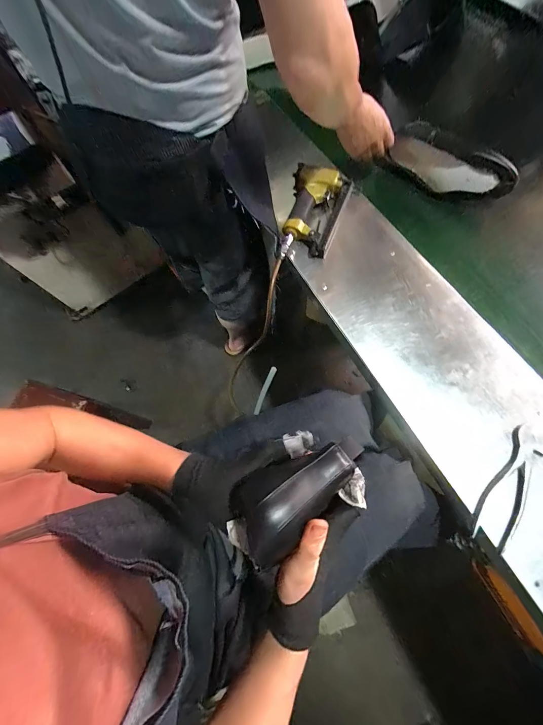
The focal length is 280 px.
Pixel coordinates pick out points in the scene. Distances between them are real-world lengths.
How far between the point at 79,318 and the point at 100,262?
0.404 m

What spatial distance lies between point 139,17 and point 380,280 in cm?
47.4

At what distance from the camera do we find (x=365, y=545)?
399 millimetres

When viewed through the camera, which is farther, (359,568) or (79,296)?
(79,296)

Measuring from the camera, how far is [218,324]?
1367 millimetres

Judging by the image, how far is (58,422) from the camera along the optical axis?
1.167ft

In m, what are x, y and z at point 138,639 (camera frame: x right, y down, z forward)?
(-0.111, 0.230, 0.235)

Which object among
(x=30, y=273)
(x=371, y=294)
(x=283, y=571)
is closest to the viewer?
(x=283, y=571)

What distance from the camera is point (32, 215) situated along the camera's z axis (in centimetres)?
90.2

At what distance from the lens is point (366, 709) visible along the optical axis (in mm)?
927

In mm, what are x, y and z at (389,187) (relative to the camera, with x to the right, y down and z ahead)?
(284, -422, 683)

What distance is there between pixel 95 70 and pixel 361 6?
0.834m

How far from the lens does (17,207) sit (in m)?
0.791

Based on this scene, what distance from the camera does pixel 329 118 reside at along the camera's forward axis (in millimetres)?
443

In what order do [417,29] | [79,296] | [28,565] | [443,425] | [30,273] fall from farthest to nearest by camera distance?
[79,296] → [30,273] → [417,29] → [443,425] → [28,565]

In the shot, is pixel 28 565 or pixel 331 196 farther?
pixel 331 196

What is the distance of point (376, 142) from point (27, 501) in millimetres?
786

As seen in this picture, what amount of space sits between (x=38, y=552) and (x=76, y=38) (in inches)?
21.53

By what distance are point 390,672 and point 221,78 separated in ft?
5.389

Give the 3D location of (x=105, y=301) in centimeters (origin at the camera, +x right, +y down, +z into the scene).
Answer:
(-78.8, -28.7, 134.0)

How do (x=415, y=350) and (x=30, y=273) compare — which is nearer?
(x=415, y=350)

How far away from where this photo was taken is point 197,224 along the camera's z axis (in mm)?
604

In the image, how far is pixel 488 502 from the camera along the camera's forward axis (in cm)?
39.4
